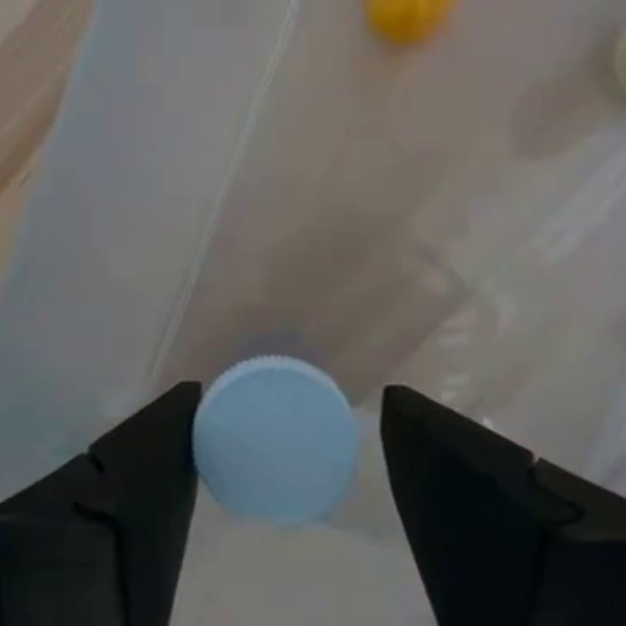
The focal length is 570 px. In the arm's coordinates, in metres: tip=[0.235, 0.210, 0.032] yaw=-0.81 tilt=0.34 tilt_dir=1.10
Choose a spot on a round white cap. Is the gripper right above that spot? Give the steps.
Round white cap: pixel (275, 440)
Spot straight below the gripper: (303, 416)
Error right in the image ≈ -0.003 m
Error up in the image ≈ 0.001 m
Image right, in the arm's axes = (cos(yaw), sin(yaw)) = (cos(-0.81), sin(-0.81)) = (0.689, -0.724)
Image up, in the arm's axes = (-sin(yaw), cos(yaw)) = (0.724, 0.689)
Move = error right * image right + error up * image up = -0.003 * (0.689, -0.724) + 0.001 * (0.724, 0.689) = (-0.001, 0.003) m
Goal = tip + move = (0.235, 0.210) + (-0.001, 0.003) = (0.234, 0.213) m
Length of the move = sqrt((-0.001)^2 + 0.003^2) = 0.003 m
Lined up (within 0.02 m)? 0.003 < 0.02, so yes
